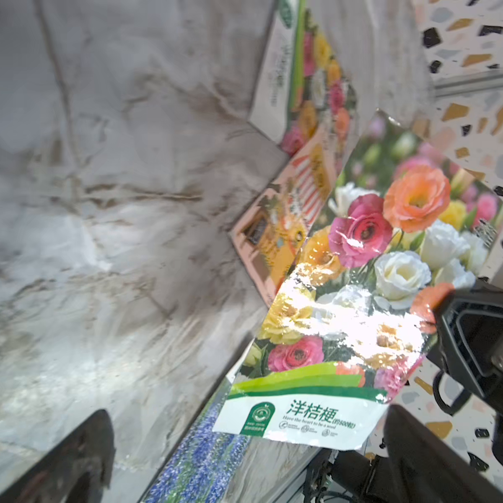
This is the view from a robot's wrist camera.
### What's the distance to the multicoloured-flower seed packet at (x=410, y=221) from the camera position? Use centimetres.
14.4

